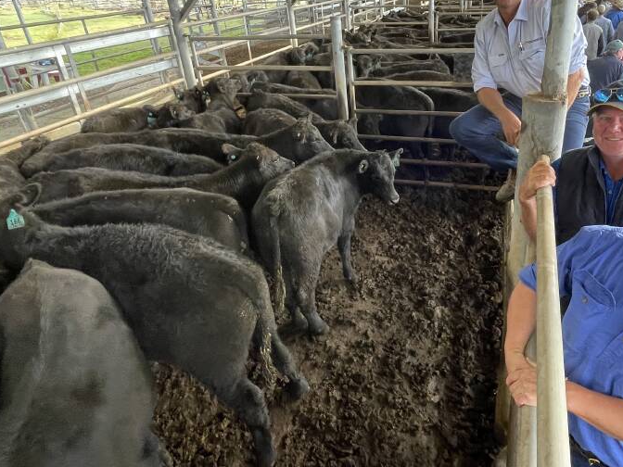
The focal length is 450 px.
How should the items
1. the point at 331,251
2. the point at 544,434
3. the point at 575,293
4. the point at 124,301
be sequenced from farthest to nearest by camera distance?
the point at 331,251 > the point at 124,301 > the point at 575,293 > the point at 544,434

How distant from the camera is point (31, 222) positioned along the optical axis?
367 centimetres

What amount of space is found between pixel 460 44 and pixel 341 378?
9.41m

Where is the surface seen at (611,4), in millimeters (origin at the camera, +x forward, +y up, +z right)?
(11792, 6564, 8586)

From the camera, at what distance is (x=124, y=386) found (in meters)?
2.61

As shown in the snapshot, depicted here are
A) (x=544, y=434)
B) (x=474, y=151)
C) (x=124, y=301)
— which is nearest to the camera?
(x=544, y=434)

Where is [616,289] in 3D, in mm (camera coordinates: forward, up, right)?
(1526, -206, 1121)

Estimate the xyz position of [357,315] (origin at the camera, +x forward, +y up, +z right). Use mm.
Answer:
(4294, -775, 462)

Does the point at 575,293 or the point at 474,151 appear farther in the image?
the point at 474,151

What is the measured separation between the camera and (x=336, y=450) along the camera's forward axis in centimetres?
308

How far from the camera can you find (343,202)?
452 centimetres

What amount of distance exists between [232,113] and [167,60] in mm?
1754

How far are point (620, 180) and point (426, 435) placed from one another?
2.05 metres

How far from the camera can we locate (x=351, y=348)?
12.8 ft

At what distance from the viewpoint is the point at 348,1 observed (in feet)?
45.1

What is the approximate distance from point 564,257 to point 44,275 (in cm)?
288

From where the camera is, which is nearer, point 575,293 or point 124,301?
point 575,293

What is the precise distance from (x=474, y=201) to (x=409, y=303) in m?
2.24

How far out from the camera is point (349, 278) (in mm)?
4794

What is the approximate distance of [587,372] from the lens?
62.7 inches

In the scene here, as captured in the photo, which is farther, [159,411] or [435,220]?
[435,220]

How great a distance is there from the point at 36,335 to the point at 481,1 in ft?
63.5

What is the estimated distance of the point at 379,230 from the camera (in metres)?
5.62
